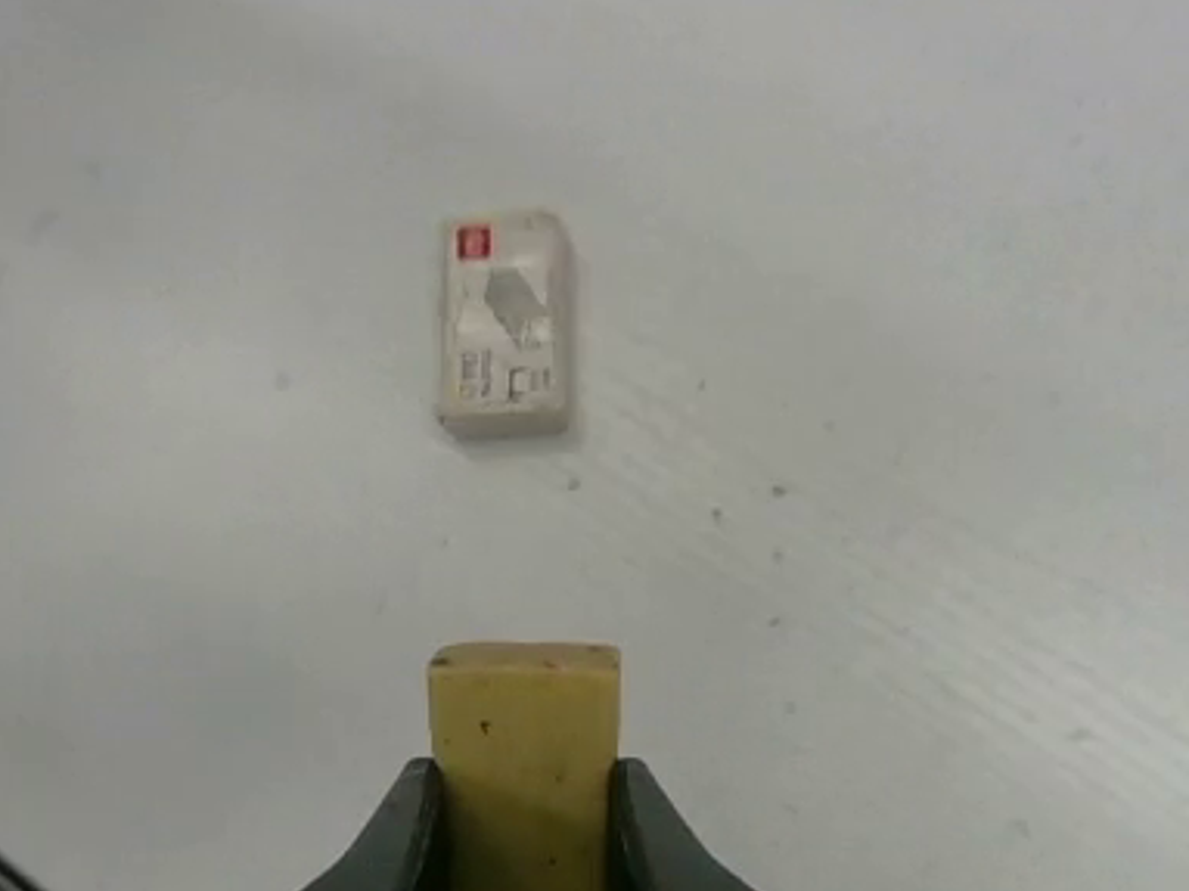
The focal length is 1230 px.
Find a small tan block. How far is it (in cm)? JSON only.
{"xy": [523, 743], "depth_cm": 14.0}
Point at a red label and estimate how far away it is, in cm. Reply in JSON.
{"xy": [476, 246], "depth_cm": 30.9}
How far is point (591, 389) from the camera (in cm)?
31.1
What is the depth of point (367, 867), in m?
0.11
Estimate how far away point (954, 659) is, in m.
0.28
